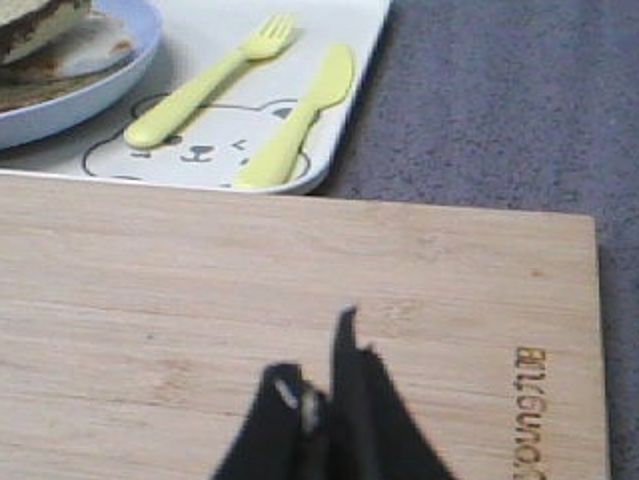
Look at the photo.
What distance separates point (548, 289) from the camera? (in millimeters)

366 mm.

Tell me how far into the scene point (154, 407) sits, measured from the camera. (in millimeters)

331 mm.

How far from the camera would you say point (438, 197) is? (in millimeters)

449 mm.

Give me the range from the camera to point (438, 203). (in millimeters)

444 mm.

From the camera's point of view, is point (446, 117) or point (578, 259) farther away?

Point (446, 117).

Let me check the distance from point (154, 407) to point (438, 203). (in millimeters)

173 mm.

Please estimate how far point (548, 289) lies from point (446, 117). (in millimeters)

167 mm.

